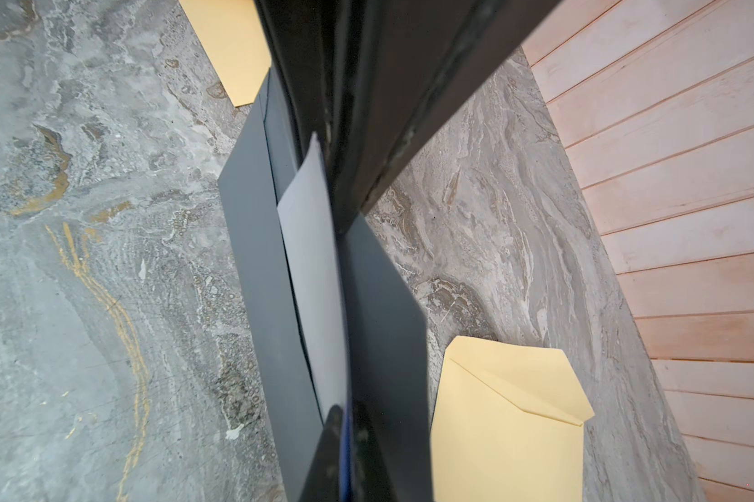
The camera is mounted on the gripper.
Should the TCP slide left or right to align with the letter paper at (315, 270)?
left
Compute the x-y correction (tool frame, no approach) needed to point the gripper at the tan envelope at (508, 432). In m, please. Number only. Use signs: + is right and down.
0.155, 0.200
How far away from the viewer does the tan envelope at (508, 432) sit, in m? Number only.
0.302
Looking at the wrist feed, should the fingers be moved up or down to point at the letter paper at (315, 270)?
up
